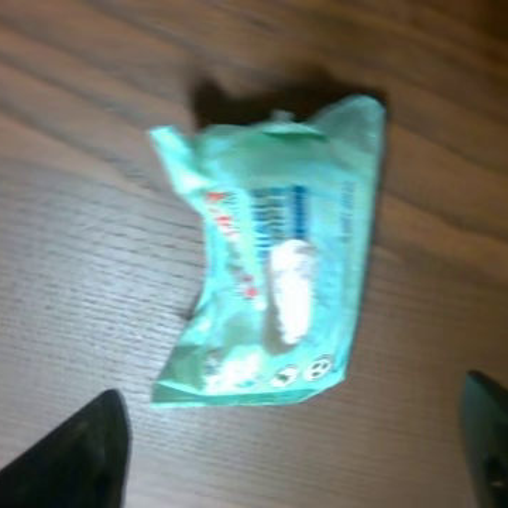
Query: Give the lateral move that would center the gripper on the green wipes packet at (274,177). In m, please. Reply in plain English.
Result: In the left-right direction, the green wipes packet is displaced from the claw by 0.002 meters left.
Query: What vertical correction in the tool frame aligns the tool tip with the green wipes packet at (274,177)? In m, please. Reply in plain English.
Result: For the arm to point straight at the green wipes packet at (274,177), its up/down shift in the gripper frame is 0.034 meters up.
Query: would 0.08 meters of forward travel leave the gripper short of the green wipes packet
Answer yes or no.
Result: no
